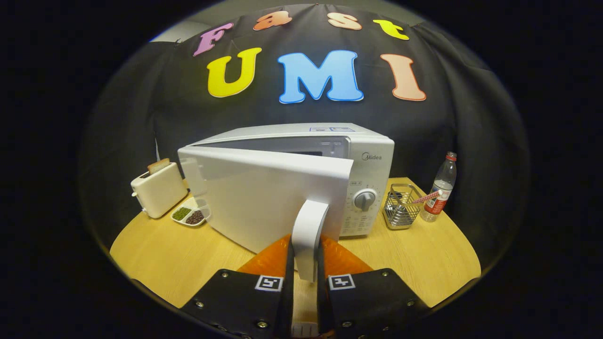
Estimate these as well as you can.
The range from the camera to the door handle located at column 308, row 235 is 11.2 cm.
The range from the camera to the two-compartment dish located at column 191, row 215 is 37.9 cm.
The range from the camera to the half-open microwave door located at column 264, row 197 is 15.1 cm.
